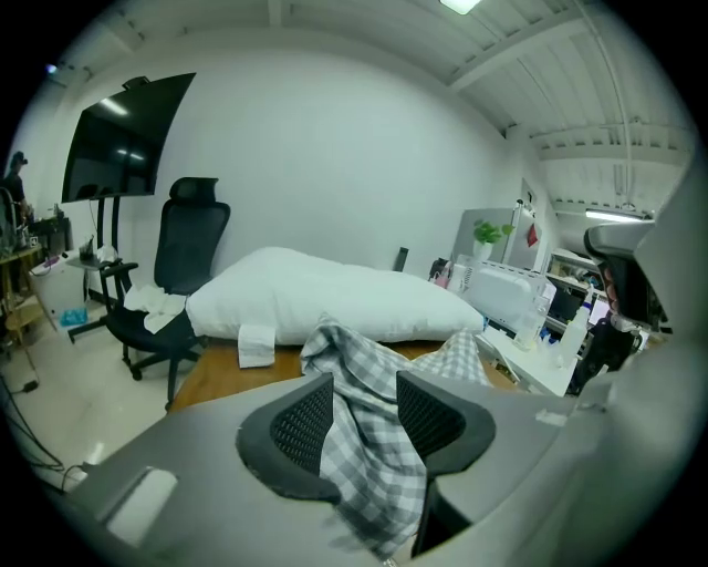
Query: The pillow at <331, 294> and the spot at <446, 358>: which is further from the camera? Answer in JSON.
Result: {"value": "pillow at <331, 294>"}
Query: What distance is the spot at <372, 318> from the camera at (m)? Round it. Answer in JSON.
Result: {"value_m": 0.28}
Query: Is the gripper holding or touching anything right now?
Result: Its fingers are open around a gray and white checkered cloth, and it's hard to tell whether they touch it.
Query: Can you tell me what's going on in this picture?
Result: A fisheye view from a gripper shows a checkered cloth and a big white pillow on a wooden surface, in a white-walled room with an office chair, a wall-side screen and a cluttered side table.
